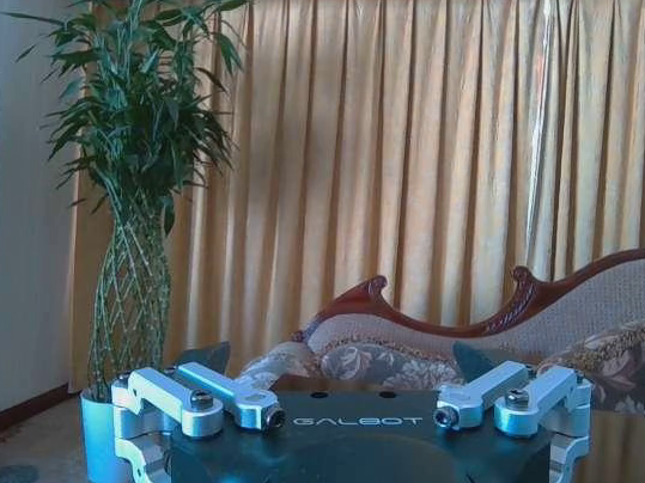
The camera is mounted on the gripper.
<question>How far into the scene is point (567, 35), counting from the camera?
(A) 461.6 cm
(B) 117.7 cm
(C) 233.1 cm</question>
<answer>C</answer>
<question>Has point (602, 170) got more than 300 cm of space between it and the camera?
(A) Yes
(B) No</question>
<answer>B</answer>
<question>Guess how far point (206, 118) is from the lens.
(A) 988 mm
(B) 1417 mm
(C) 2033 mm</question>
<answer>C</answer>
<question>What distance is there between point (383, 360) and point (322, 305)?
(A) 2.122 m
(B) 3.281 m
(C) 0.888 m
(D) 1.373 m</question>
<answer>C</answer>
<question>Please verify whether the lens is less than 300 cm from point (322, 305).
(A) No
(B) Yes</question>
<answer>B</answer>
